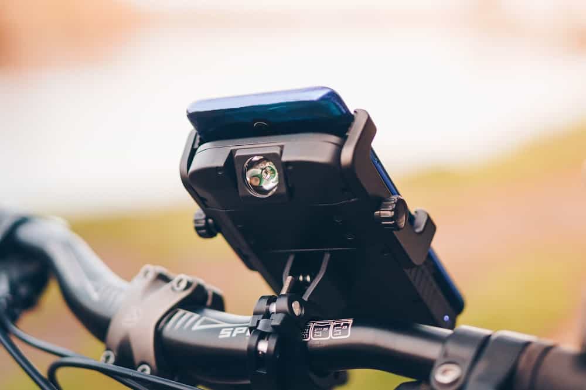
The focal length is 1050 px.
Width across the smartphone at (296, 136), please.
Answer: 71 millimetres
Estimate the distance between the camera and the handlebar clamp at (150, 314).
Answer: 478 millimetres
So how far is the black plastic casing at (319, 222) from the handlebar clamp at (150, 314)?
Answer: 101 millimetres
